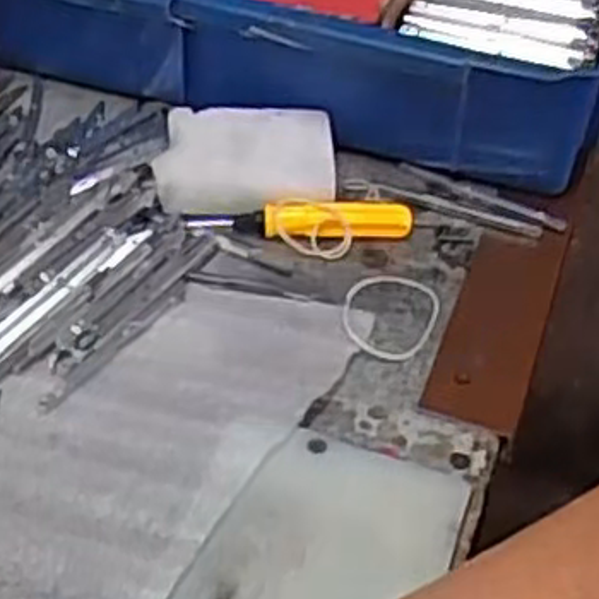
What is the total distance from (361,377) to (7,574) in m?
0.158

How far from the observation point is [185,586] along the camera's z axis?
371mm

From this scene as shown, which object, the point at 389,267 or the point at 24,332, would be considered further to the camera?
the point at 389,267

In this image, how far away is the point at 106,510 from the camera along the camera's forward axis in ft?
1.303

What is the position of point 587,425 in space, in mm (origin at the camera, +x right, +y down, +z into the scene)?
(311, 134, 1221)

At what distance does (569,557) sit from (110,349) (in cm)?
20.8

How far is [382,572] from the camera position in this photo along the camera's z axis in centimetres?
38.8

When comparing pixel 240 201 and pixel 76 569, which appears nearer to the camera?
pixel 76 569

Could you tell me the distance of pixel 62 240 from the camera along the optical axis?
18.94 inches

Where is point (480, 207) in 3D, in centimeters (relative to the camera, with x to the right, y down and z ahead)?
(8.6, -4.4, 53.4)

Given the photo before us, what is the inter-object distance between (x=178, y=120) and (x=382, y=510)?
232 mm

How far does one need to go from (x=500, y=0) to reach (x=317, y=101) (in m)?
0.109

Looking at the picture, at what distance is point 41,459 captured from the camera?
41.7 cm

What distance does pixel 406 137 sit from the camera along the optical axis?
21.73 inches

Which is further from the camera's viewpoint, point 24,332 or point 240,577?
point 24,332

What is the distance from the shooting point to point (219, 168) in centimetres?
51.3

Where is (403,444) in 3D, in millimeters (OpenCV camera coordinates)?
(40, 55, 433)

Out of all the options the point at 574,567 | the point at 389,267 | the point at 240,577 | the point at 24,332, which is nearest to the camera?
the point at 574,567

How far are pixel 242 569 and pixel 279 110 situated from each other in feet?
0.800

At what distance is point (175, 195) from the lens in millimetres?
511

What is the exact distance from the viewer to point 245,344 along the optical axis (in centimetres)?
46.2

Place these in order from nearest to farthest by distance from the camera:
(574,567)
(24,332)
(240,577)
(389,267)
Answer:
(574,567), (240,577), (24,332), (389,267)

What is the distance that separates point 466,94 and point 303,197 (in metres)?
0.088
